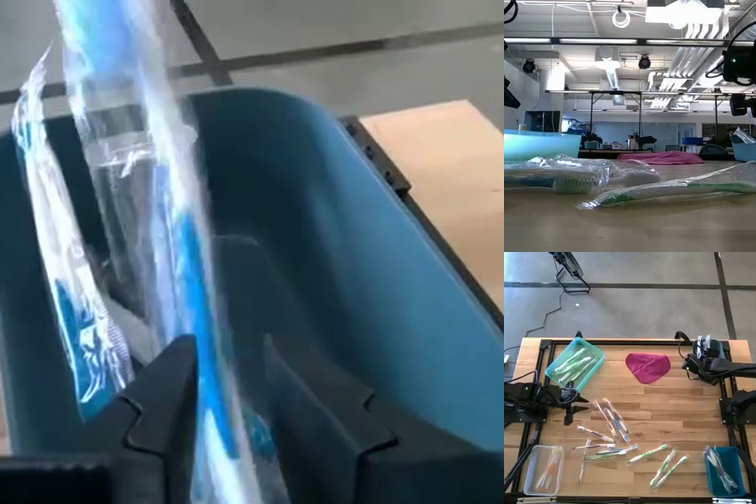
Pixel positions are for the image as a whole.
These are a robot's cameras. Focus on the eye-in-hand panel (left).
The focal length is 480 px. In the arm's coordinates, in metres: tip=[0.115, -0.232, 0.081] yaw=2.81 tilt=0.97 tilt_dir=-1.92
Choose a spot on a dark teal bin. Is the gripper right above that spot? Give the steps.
Dark teal bin: pixel (359, 255)
Where the gripper would land: (212, 457)
Gap right in the picture ≈ 0.055 m
Gap up in the picture ≈ 0.063 m
Picture right, in the arm's axes = (cos(yaw), sin(yaw)) = (cos(2.81), sin(2.81)) = (-0.946, 0.326)
Picture up, in the arm's axes = (-sin(yaw), cos(yaw)) = (-0.326, -0.946)
Move = gap right × picture right + gap up × picture up = 0.055 × (-0.946, 0.326) + 0.063 × (-0.326, -0.946) = (-0.073, -0.042) m
New position = tip + move = (0.115, -0.232) + (-0.073, -0.042) = (0.042, -0.274) m
Length of the move = √((-0.073)² + (-0.042)²) = 0.084 m
Lined up (within 0.02 m)? 0.084 ≥ 0.02, so no
